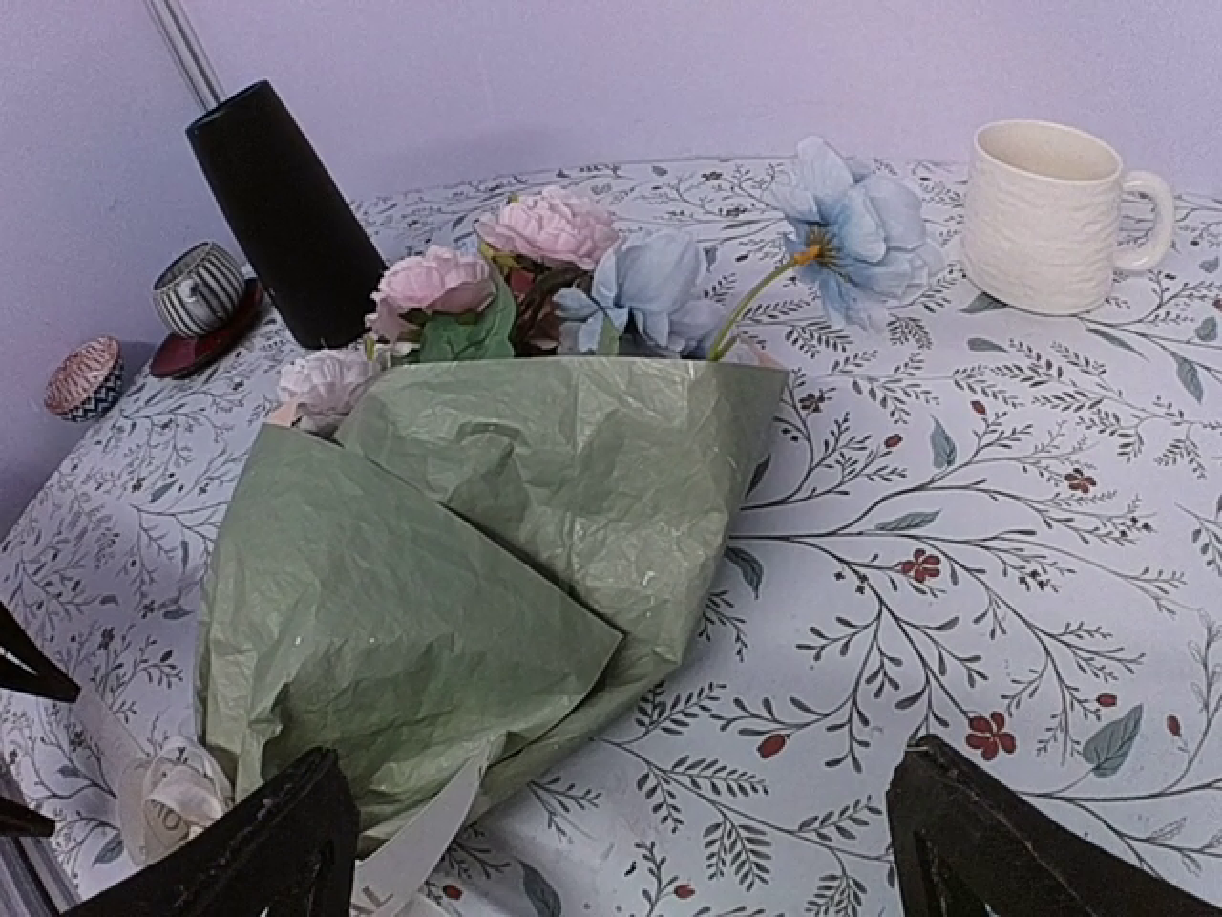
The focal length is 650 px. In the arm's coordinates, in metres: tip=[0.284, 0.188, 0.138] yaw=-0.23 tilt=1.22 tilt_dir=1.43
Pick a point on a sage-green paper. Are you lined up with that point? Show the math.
Sage-green paper: pixel (375, 631)
Going straight down, the gripper lands at: (724, 874)
Offset right in the picture ≈ -0.093 m
Offset up in the picture ≈ 0.067 m
Picture right, in the arm's axes = (cos(yaw), sin(yaw)) = (cos(-0.23), sin(-0.23)) = (0.974, -0.228)
Picture up, in the arm's axes = (-sin(yaw), cos(yaw)) = (0.228, 0.974)
Move = offset right × picture right + offset up × picture up = -0.093 × (0.974, -0.228) + 0.067 × (0.228, 0.974) = (-0.075, 0.086) m
New position = tip + move = (0.284, 0.188) + (-0.075, 0.086) = (0.209, 0.274) m
Length of the move = √((-0.075)² + 0.086²) = 0.114 m
Lined up (within 0.02 m)? 0.114 ≥ 0.02, so no
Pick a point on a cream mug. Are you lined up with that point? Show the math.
Cream mug: pixel (1045, 182)
Going straight down, the gripper lands at: (724, 874)
Offset right in the picture ≈ 0.214 m
Offset up in the picture ≈ 0.245 m
Picture right, in the arm's axes = (cos(yaw), sin(yaw)) = (cos(-0.23), sin(-0.23)) = (0.974, -0.228)
Picture up, in the arm's axes = (-sin(yaw), cos(yaw)) = (0.228, 0.974)
Move = offset right × picture right + offset up × picture up = 0.214 × (0.974, -0.228) + 0.245 × (0.228, 0.974) = (0.264, 0.190) m
New position = tip + move = (0.284, 0.188) + (0.264, 0.190) = (0.548, 0.378) m
Length of the move = √(0.264² + 0.190²) = 0.325 m
Lined up (within 0.02 m)? 0.325 ≥ 0.02, so no
